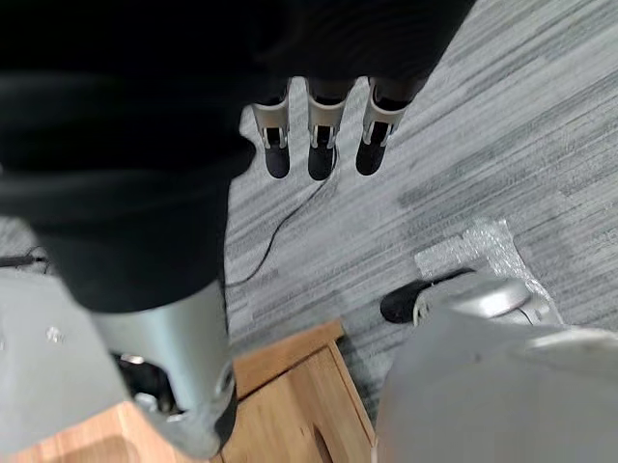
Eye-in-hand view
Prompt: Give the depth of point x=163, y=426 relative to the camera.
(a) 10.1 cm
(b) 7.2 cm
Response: a

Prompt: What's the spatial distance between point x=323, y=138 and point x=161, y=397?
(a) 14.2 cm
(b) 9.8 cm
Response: a

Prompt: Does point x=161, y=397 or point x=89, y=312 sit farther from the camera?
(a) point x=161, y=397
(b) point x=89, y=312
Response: a

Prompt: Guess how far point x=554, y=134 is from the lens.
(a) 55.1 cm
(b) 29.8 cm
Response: a

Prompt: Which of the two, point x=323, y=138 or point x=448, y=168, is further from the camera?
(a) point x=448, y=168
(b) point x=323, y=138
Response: a

